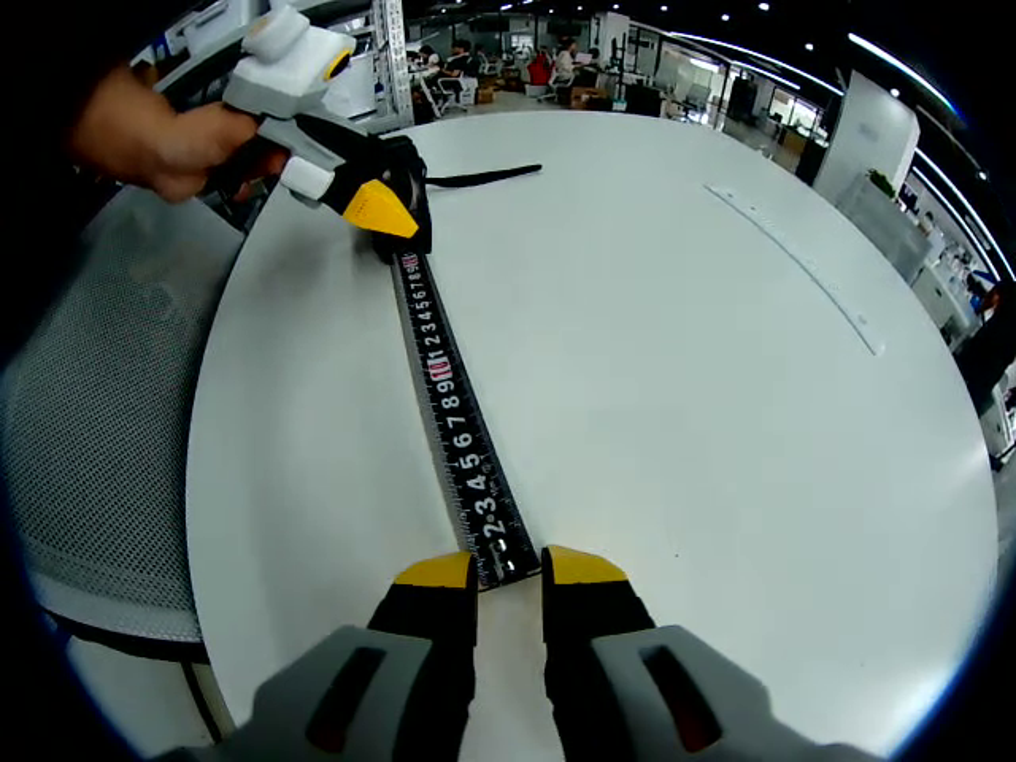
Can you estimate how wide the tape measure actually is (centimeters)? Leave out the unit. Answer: 2.4
